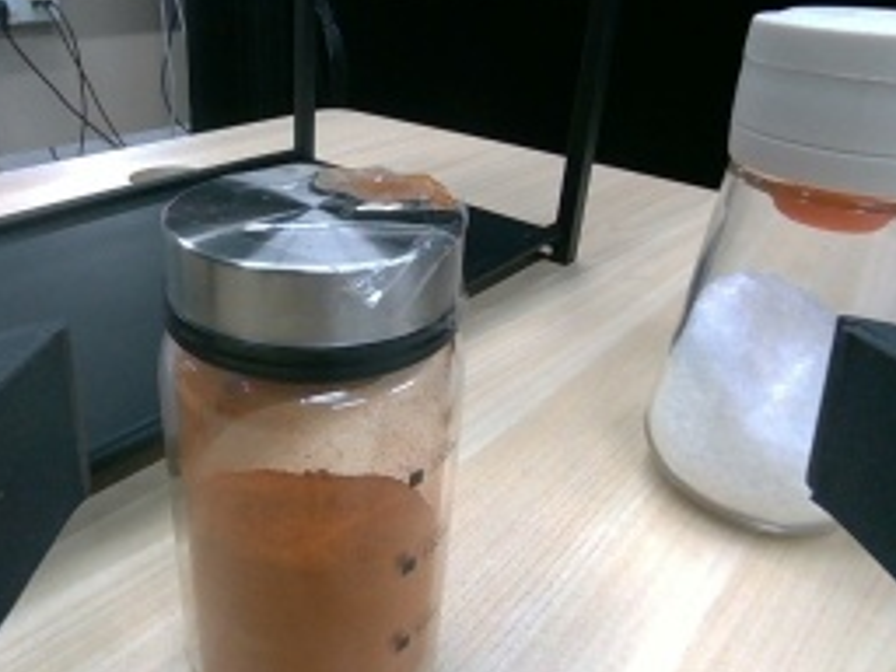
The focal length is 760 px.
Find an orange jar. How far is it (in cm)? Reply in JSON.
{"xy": [313, 446], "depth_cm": 11.8}
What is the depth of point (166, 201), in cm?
41.2
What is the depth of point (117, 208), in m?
0.400
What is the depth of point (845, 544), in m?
0.200
